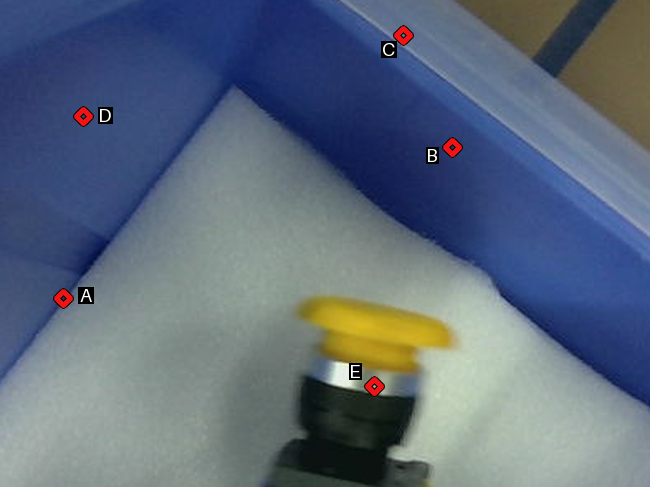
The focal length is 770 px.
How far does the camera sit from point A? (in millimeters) Roughly 202 mm.
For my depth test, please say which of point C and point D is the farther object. It's point C.
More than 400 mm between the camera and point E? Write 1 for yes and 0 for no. 0
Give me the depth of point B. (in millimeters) Depth: 187 mm.
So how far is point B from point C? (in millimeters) The distance is about 29 mm.
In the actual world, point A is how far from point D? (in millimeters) They're about 78 mm apart.
